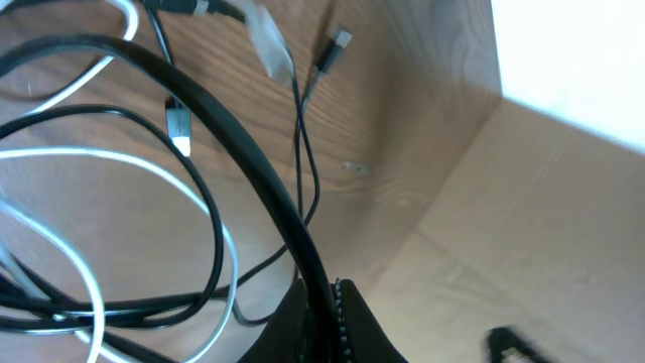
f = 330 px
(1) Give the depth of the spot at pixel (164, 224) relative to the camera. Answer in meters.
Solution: approx. 0.262 m
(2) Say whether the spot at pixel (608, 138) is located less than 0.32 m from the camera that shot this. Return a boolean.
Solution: false
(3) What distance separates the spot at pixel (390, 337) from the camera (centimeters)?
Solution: approx. 90.4 cm
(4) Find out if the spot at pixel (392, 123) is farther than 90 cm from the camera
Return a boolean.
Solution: false
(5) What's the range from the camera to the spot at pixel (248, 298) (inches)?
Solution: approx. 17.0 in
